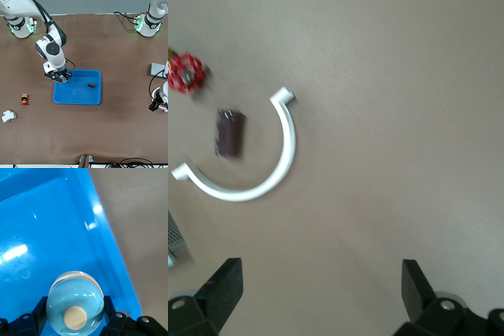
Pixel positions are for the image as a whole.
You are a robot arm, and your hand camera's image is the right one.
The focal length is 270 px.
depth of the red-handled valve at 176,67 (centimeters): 33
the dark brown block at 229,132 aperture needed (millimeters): 37
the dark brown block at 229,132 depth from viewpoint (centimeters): 35
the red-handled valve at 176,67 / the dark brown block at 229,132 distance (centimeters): 10
